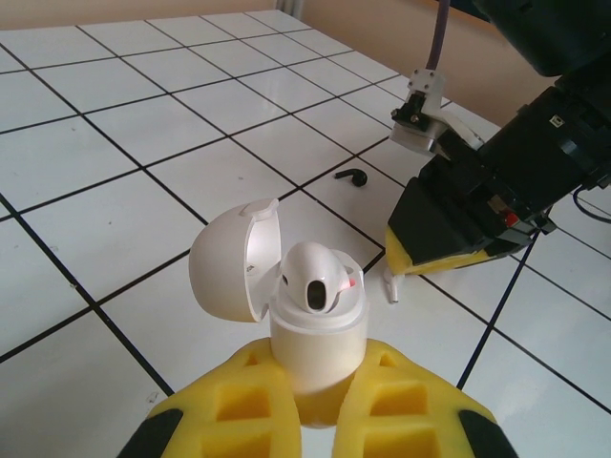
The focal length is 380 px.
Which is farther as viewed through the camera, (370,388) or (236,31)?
(236,31)

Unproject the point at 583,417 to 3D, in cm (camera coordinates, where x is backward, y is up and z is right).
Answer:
(-25.4, -12.6, 19.0)

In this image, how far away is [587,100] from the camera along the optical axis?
197 millimetres

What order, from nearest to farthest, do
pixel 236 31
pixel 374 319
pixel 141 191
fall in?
pixel 374 319 < pixel 141 191 < pixel 236 31

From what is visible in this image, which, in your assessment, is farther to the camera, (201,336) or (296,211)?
(296,211)

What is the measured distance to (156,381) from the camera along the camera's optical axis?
8.18 inches

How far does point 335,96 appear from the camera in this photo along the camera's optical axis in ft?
1.708

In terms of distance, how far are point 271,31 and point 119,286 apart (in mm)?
560

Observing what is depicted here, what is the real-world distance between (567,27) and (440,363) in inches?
8.12

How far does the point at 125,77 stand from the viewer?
427 millimetres

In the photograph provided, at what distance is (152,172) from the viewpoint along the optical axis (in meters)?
0.327

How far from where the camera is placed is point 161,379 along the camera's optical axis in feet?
0.687

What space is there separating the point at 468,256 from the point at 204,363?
18.9 centimetres

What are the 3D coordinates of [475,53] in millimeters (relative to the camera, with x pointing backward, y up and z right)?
(-618, 293, 284)

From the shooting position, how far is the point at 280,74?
529 mm

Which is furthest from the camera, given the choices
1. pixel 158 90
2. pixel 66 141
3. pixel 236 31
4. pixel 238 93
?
pixel 236 31

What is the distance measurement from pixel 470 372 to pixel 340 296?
227 millimetres

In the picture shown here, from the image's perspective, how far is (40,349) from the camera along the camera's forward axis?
0.673 ft

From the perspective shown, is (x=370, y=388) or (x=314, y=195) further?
(x=314, y=195)

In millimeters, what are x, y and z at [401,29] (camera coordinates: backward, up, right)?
(-671, 362, 175)

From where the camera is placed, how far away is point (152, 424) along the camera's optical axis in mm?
59

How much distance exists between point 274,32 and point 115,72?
316 millimetres

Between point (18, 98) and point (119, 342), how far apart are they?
11.27 inches
